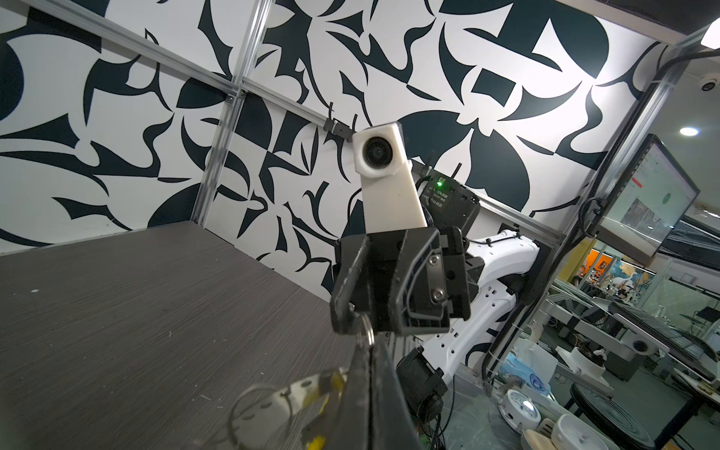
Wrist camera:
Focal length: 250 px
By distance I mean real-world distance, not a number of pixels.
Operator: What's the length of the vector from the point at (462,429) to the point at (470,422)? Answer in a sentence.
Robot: It's about 38 millimetres.
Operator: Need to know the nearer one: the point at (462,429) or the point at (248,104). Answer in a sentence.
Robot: The point at (462,429) is closer to the camera.
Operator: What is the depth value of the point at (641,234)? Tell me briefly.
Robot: Somewhere near 590 millimetres.
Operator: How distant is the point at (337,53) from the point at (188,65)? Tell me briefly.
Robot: approx 378 millimetres
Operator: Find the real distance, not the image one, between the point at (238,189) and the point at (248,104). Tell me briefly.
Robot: roughly 259 millimetres
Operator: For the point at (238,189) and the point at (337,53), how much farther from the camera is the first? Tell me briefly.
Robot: About 109 millimetres.
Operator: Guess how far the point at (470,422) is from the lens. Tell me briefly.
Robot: 566 millimetres from the camera.
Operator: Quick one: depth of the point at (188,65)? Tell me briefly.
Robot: About 604 millimetres from the camera.
